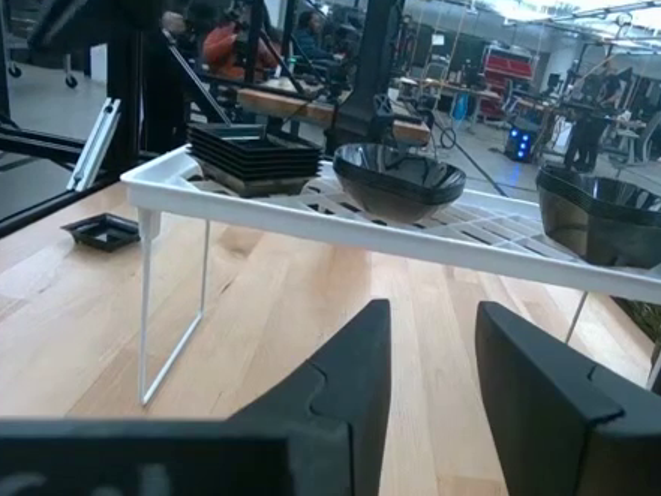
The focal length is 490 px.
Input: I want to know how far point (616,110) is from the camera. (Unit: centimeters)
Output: 380.4
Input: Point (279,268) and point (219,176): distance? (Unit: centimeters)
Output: 25.0
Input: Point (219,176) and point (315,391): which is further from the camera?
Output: point (219,176)
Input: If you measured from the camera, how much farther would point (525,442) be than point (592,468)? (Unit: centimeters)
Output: 2.0
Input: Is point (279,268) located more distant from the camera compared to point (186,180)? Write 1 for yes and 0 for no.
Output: 1
